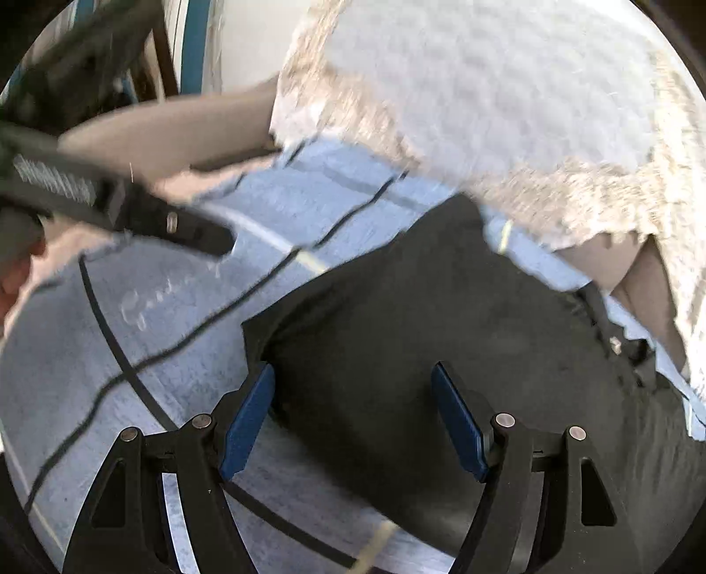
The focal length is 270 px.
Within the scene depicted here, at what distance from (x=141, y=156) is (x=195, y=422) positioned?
0.474m

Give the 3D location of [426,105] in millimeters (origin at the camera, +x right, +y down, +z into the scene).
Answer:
(110, -275, 314)

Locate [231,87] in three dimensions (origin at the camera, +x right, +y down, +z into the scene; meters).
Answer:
(-0.556, -0.967, 0.895)

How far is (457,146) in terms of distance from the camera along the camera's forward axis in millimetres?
316

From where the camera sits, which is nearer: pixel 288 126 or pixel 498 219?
pixel 498 219

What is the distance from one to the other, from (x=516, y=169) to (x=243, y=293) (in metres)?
0.350

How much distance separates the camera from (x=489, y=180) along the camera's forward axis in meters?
0.312

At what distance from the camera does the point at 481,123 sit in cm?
28.3

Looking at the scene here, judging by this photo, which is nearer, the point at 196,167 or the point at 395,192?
the point at 395,192

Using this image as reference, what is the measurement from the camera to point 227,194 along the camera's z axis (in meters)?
0.267

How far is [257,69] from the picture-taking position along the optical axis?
787mm

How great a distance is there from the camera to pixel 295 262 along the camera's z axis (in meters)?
0.204

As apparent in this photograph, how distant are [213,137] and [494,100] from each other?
1.573ft

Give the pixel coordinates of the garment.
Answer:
(418, 309)

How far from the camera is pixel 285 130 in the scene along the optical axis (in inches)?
18.18

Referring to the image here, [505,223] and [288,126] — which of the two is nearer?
[505,223]

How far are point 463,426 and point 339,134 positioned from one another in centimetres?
45.7

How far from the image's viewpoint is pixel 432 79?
291 mm
